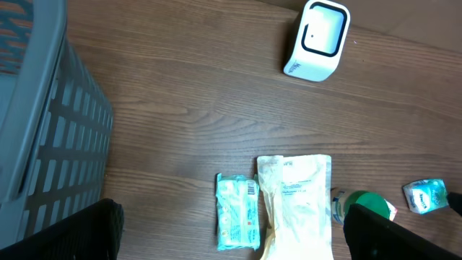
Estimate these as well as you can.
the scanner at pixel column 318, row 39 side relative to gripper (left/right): right
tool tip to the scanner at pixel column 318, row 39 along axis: 37.2cm
